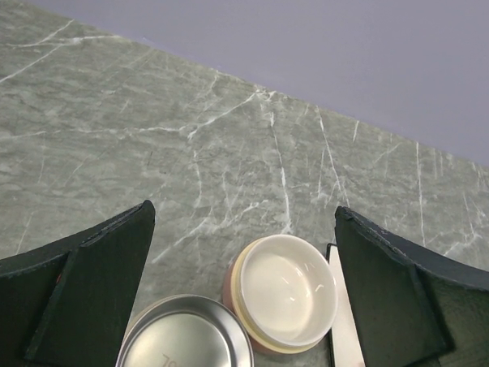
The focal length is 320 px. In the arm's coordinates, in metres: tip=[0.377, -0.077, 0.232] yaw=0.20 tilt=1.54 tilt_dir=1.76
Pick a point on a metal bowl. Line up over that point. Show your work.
Metal bowl: at (184, 330)
Going straight down, the gripper lands at: (172, 303)
Gap right in the picture ≈ 0.020 m
Gap up in the picture ≈ -0.013 m
Picture right, in the arm's axes = (cos(yaw), sin(yaw)) = (cos(0.20), sin(0.20)) = (0.980, 0.199)
Picture up, in the arm's axes = (-sin(yaw), cos(yaw)) = (-0.199, 0.980)
Move = gap right * picture right + gap up * picture up = 0.020 * (0.980, 0.199) + (-0.013) * (-0.199, 0.980) = (0.022, -0.009) m
Goal = tip + move = (0.377, -0.077) + (0.022, -0.009) = (0.399, -0.086) m
Length of the move = sqrt(0.022^2 + (-0.009)^2) = 0.024 m
Lined up to begin with (within 0.02 m)? 0.024 >= 0.02, so no
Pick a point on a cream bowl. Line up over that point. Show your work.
Cream bowl: at (286, 287)
Going straight down, the gripper lands at: (172, 303)
Gap right in the picture ≈ 0.128 m
Gap up in the picture ≈ 0.040 m
Picture right, in the arm's axes = (cos(yaw), sin(yaw)) = (cos(0.20), sin(0.20)) = (0.980, 0.199)
Picture up, in the arm's axes = (-sin(yaw), cos(yaw)) = (-0.199, 0.980)
Move = gap right * picture right + gap up * picture up = 0.128 * (0.980, 0.199) + 0.040 * (-0.199, 0.980) = (0.117, 0.065) m
Goal = tip + move = (0.377, -0.077) + (0.117, 0.065) = (0.494, -0.012) m
Length of the move = sqrt(0.117^2 + 0.065^2) = 0.134 m
Lined up to begin with (within 0.02 m)? 0.134 >= 0.02, so no
